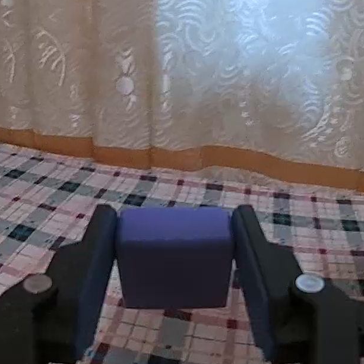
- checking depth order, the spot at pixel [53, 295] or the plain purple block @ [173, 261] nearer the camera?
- the spot at pixel [53, 295]
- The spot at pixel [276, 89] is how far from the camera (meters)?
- 0.432 meters
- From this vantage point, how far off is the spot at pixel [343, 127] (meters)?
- 0.421 meters
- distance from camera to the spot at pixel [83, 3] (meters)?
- 0.410 meters
